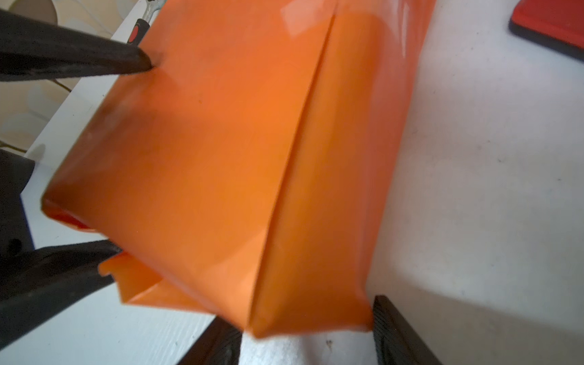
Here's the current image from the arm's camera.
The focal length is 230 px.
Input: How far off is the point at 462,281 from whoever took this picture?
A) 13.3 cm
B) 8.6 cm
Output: B
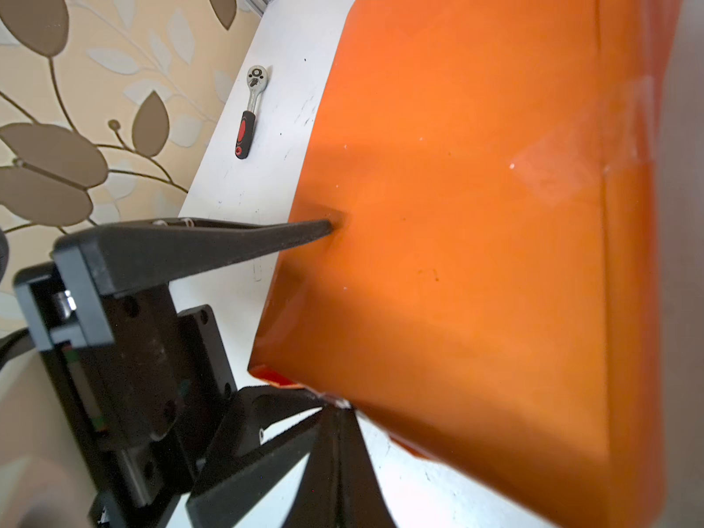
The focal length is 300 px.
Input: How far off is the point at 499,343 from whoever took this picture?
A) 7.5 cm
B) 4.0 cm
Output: A
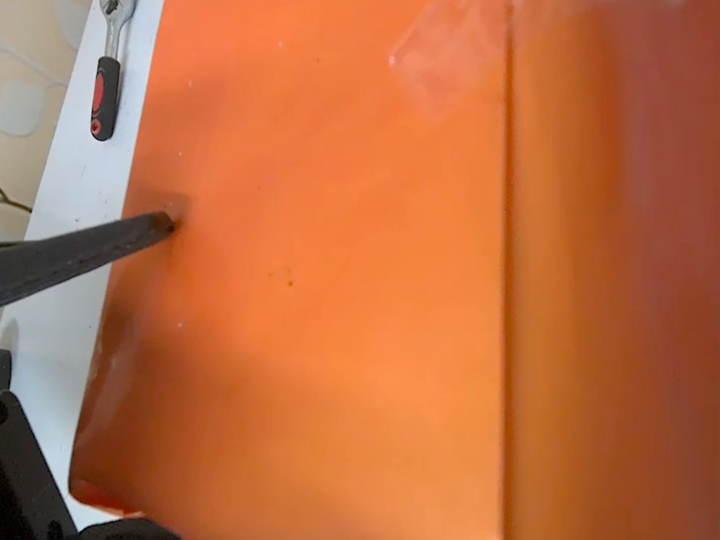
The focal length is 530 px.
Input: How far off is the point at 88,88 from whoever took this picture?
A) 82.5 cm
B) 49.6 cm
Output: B
